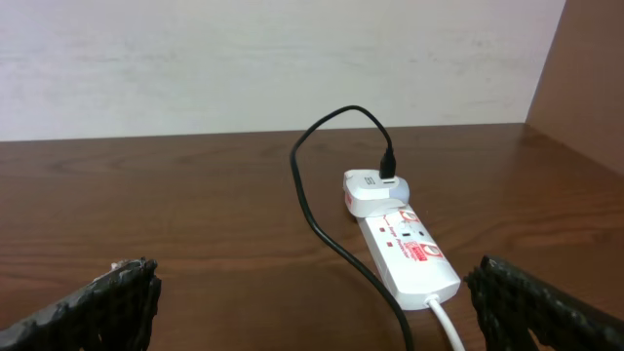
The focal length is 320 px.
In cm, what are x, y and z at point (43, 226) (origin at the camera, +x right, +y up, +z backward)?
(-31.3, -6.2, -36.8)

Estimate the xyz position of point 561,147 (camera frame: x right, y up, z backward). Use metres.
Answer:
(0.456, 0.047, -0.566)

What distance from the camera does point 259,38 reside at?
1.747 ft

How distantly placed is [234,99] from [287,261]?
1.181 ft

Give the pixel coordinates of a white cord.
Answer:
(448,322)

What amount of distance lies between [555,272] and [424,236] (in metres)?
0.14

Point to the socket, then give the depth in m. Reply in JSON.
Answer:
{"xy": [409, 255], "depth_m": 0.295}

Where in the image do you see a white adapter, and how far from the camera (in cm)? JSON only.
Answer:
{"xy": [375, 190], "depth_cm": 34.5}

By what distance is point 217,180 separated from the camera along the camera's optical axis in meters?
0.46

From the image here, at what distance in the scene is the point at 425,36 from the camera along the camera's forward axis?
0.56 m

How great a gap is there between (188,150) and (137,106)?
0.13 meters

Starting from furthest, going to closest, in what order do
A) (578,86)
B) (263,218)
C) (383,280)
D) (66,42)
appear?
(578,86)
(66,42)
(263,218)
(383,280)

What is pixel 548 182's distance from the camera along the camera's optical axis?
1.519 feet

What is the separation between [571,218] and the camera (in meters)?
0.39

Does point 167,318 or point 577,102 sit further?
point 577,102

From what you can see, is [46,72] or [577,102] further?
[577,102]

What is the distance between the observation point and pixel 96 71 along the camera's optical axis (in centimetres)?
52.2

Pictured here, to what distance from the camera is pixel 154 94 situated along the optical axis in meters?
0.55

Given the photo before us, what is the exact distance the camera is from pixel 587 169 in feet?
1.64

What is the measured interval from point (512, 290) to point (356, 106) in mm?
550
